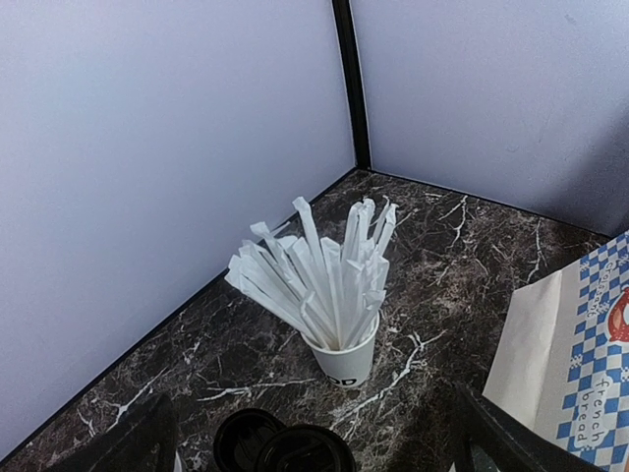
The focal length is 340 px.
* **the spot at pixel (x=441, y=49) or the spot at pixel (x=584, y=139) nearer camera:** The spot at pixel (x=584, y=139)
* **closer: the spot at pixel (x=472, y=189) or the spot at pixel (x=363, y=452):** The spot at pixel (x=363, y=452)
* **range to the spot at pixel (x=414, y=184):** 758 mm
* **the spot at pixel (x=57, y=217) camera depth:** 391 mm
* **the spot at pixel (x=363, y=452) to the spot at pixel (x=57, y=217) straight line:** 507 mm
